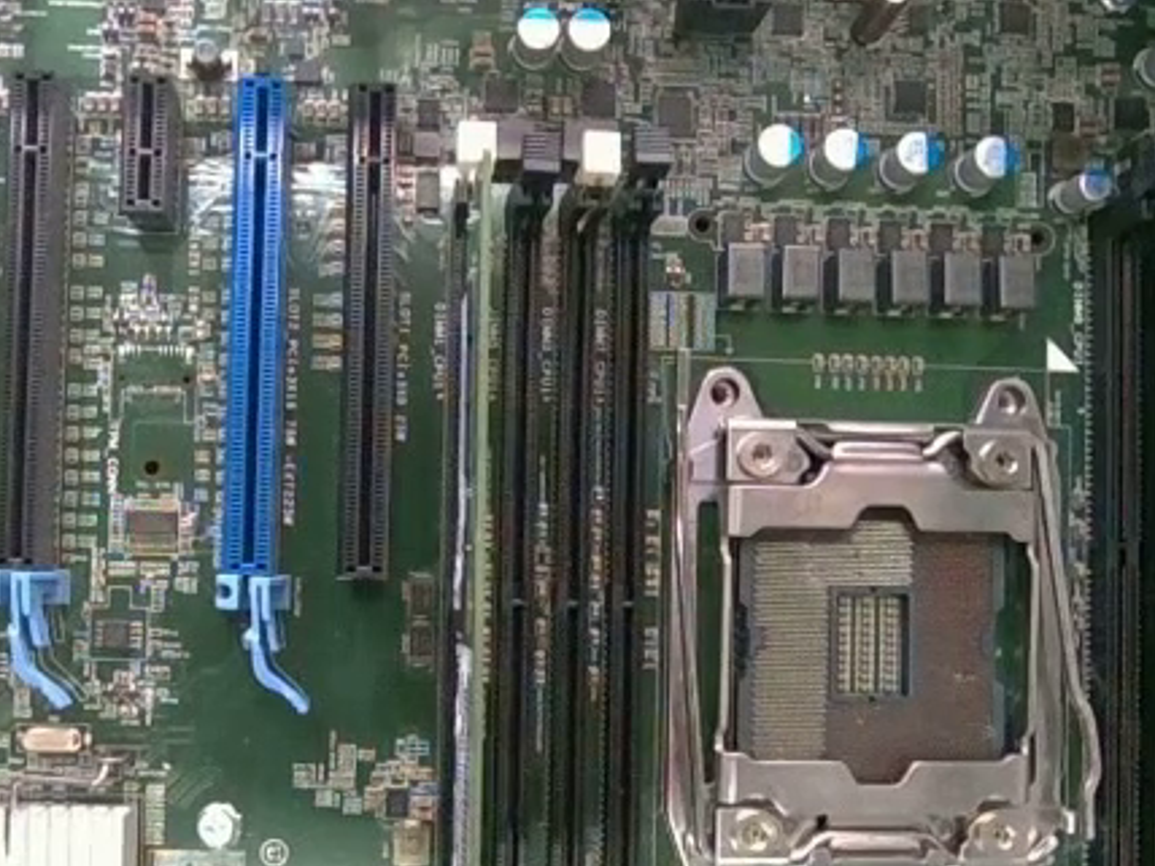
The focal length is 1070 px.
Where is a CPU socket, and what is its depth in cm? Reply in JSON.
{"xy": [878, 683], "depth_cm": 20.0}
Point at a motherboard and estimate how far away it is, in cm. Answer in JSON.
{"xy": [319, 427], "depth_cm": 20.0}
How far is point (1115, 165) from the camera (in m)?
0.208
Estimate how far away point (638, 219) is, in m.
0.197
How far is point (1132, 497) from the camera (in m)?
0.204
